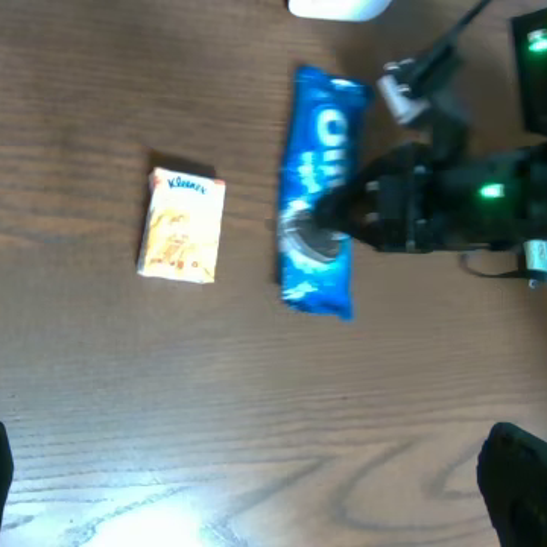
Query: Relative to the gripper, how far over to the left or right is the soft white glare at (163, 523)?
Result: 55 mm left
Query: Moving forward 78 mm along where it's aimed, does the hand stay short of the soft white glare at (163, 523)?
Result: Yes
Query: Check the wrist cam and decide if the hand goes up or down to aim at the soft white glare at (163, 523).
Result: Down
